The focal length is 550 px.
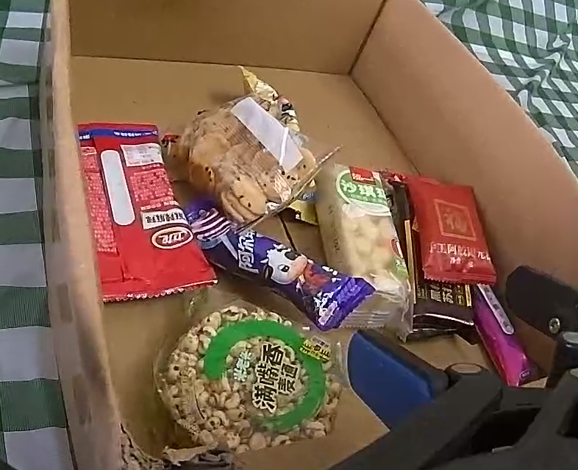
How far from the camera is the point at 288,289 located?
27.0 cm

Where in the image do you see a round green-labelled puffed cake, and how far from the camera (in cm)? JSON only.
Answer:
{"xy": [251, 383], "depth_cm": 23.5}

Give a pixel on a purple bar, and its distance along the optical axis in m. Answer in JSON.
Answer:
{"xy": [282, 272], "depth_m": 0.272}

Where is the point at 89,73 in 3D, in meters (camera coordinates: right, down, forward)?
(-0.146, -0.121, 0.374)

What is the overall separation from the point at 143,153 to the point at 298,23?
0.195 m

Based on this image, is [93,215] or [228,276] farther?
[228,276]

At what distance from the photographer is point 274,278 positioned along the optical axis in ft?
0.896

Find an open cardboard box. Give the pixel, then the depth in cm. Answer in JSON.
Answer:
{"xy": [59, 150], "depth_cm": 18.7}

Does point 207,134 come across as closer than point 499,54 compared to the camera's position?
Yes

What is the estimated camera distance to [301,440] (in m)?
0.232

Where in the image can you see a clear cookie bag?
[247,158]

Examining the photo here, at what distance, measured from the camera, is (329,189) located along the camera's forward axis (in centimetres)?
34.5

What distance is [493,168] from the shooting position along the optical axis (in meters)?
0.364

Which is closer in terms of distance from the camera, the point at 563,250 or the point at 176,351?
the point at 176,351

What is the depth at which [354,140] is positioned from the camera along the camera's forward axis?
1.413ft

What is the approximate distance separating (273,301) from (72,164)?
148 mm

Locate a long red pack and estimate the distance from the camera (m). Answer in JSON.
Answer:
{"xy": [140, 216], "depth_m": 0.282}

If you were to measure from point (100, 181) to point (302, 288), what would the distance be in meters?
0.127

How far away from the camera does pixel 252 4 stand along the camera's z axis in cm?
39.8

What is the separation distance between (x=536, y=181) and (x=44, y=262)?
310 millimetres

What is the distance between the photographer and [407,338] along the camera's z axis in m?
0.308

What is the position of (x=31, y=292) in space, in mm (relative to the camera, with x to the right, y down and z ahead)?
(-142, 34, 281)
